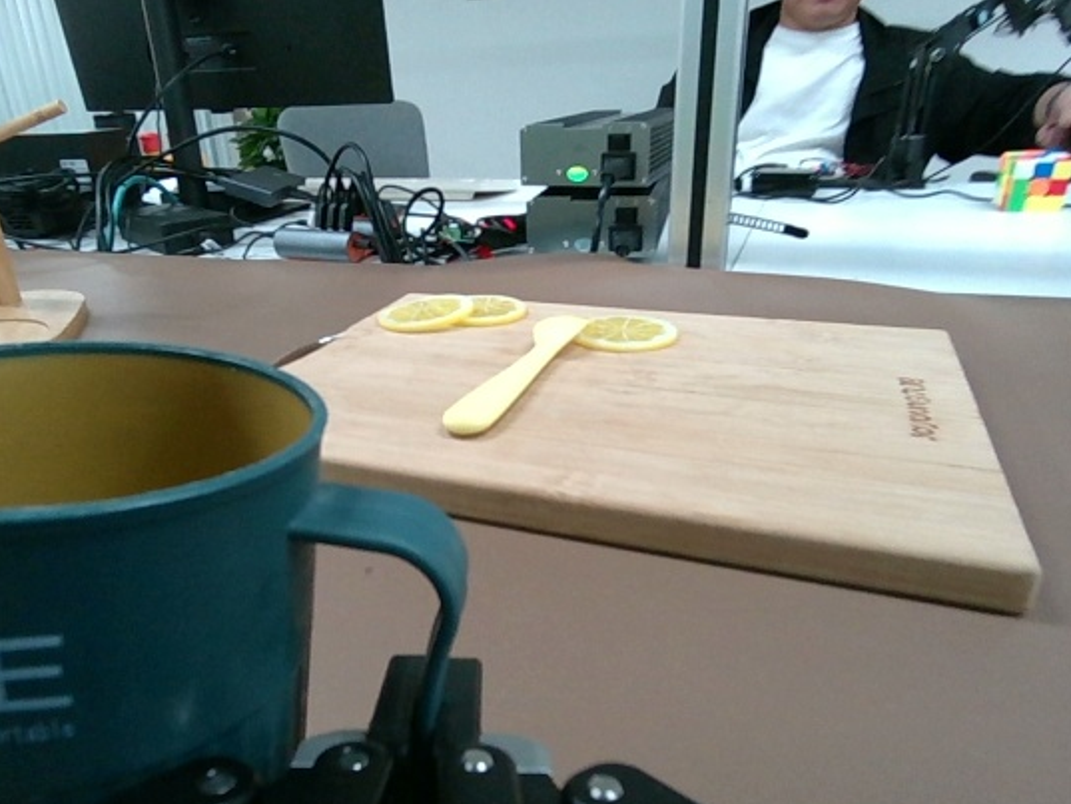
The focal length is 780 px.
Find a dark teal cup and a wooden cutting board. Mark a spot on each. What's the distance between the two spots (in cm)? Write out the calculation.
Dark teal cup: pixel (80, 521), depth ≈ 8.3 cm
Wooden cutting board: pixel (806, 449), depth ≈ 29.7 cm
Gap in the image plane ≈ 16.8 cm
Depth gap = 29.7 − 8.3 = 21.4 cm
Total distance = √(gap in the image plane² + depth gap²) = √(16.8² + 21.4²) = 27.2 cm
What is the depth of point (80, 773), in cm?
9.3
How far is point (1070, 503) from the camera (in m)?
0.28
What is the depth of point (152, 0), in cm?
95.3
